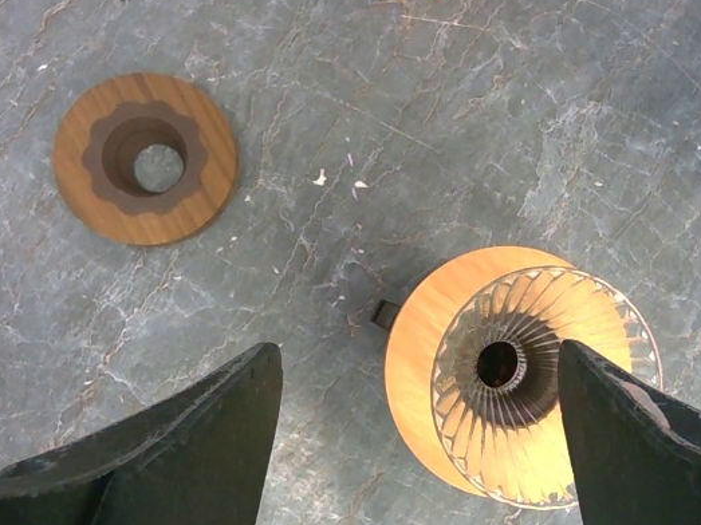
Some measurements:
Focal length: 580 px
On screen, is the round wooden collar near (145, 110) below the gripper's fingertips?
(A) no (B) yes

A

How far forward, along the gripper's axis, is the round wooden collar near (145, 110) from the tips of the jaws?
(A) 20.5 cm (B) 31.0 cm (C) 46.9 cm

A

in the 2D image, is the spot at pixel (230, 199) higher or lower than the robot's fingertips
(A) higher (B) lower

A

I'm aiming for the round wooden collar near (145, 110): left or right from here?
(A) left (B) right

A

